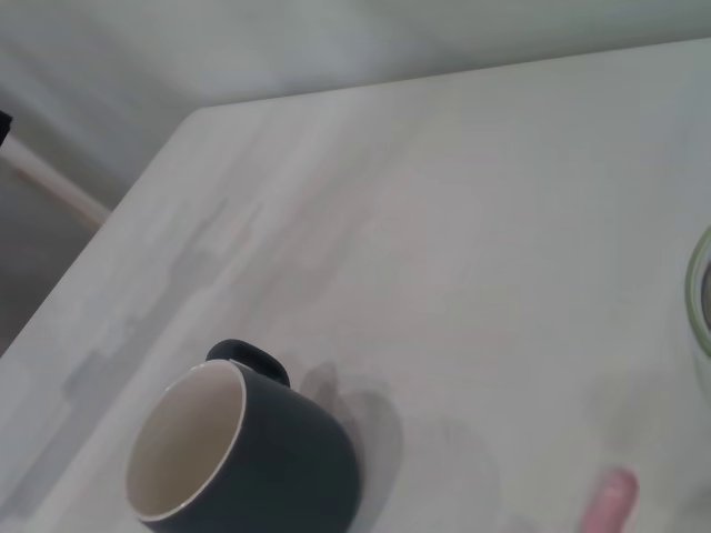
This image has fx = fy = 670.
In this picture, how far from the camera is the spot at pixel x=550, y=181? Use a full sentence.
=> The z-distance from the camera to the spot at pixel x=550, y=181 is 39.5 centimetres.
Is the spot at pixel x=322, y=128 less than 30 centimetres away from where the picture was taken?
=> No.
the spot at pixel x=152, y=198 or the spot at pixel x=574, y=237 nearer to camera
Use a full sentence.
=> Between the spot at pixel x=152, y=198 and the spot at pixel x=574, y=237, the one that comes first in depth is the spot at pixel x=574, y=237.
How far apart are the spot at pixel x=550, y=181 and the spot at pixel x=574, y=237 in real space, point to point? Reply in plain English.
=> Straight-line distance, the spot at pixel x=550, y=181 to the spot at pixel x=574, y=237: 5.0 centimetres.
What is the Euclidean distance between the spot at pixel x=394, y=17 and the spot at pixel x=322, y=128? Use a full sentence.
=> Measured in 3D, the distance from the spot at pixel x=394, y=17 to the spot at pixel x=322, y=128 is 12.5 centimetres.
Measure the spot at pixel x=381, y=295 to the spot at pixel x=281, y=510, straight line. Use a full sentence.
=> The direct distance between the spot at pixel x=381, y=295 and the spot at pixel x=281, y=510 works out to 15.5 centimetres.
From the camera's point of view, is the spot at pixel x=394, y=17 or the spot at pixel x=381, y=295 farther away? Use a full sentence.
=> Given the spot at pixel x=381, y=295 and the spot at pixel x=394, y=17, the farther one from the lens is the spot at pixel x=394, y=17.
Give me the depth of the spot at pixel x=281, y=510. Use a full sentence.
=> The distance between the lens and the spot at pixel x=281, y=510 is 30.7 centimetres.
